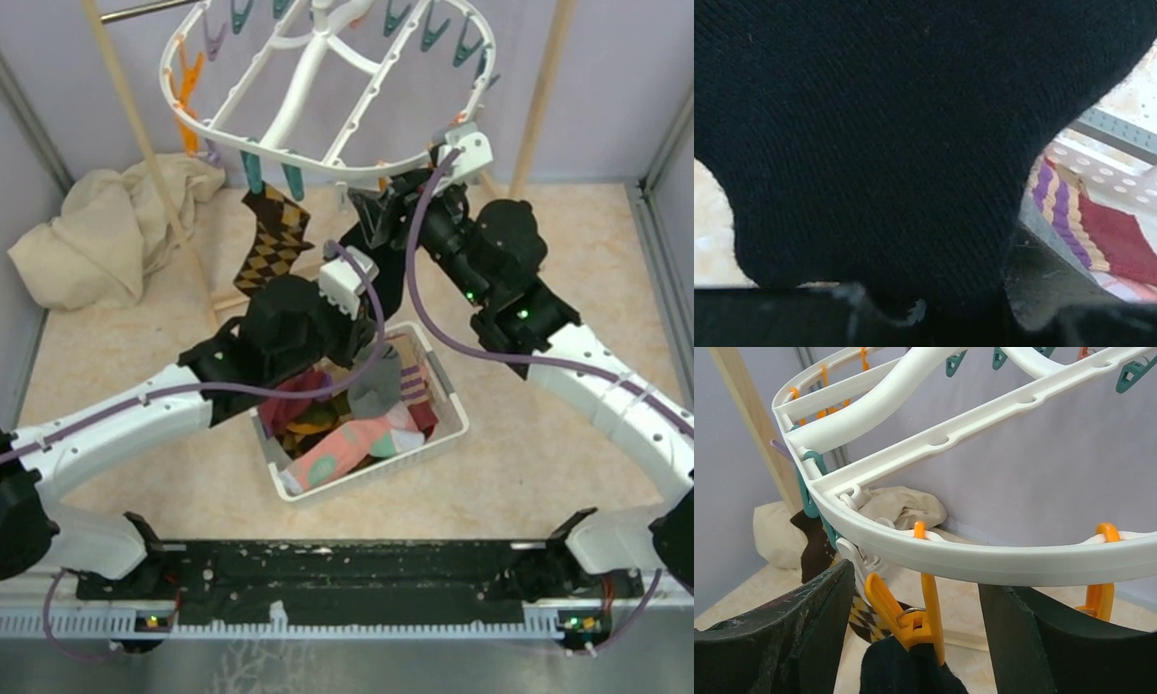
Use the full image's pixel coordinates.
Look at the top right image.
Q: Tell me how far into the scene the black sock at (798, 3) sits, measured from the camera. I need it in centimetres. Round it. Don't use digits.
A: eight centimetres
Q: Between the black sock at (798, 3) and the spot at pixel (1127, 170), how far is it? I need it in centimetres. Round it. Don't use digits.
A: twenty-seven centimetres
Q: Let me know the depth of the spot at pixel (1127, 170). I need it in centimetres. Round it. Don't use digits.
A: thirty-two centimetres
Q: Estimate how far from the lens the spot at pixel (883, 57) is. I need it in centimetres. Round it. Don't use digits.
A: eight centimetres
Q: Let me know whether the spot at pixel (990, 279) is farther from the camera than 3 centimetres.
A: yes
